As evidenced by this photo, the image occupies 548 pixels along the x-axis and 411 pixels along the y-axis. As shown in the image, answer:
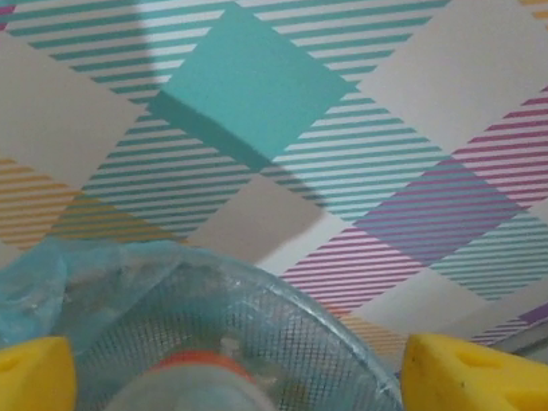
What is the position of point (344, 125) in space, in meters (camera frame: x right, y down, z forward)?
(0.043, -0.049, 0.326)

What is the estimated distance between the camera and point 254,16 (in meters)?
0.267

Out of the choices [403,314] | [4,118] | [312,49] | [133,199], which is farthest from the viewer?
[403,314]

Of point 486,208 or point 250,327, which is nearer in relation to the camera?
point 250,327

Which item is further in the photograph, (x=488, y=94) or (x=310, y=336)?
(x=488, y=94)

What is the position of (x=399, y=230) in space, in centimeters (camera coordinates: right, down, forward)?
(9.3, 1.8, 40.5)

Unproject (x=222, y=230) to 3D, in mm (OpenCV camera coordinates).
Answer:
(-39, 18, 393)

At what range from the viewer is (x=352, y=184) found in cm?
36.5

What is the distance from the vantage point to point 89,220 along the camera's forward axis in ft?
1.240

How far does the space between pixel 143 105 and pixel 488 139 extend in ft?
0.706

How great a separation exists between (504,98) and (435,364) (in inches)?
10.68

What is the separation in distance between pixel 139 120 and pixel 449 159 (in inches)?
7.88

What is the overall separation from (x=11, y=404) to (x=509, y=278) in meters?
0.455

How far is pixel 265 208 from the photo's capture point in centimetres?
37.9

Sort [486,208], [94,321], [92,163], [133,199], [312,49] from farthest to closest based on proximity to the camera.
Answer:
1. [486,208]
2. [133,199]
3. [92,163]
4. [312,49]
5. [94,321]

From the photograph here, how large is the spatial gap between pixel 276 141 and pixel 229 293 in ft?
0.393

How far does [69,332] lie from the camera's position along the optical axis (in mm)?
191

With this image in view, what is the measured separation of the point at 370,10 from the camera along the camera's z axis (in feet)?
0.881

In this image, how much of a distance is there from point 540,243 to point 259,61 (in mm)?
275

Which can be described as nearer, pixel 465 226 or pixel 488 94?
pixel 488 94

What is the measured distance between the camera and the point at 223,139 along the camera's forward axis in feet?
1.074

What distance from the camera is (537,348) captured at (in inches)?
20.13

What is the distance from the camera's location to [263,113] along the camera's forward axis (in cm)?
31.4
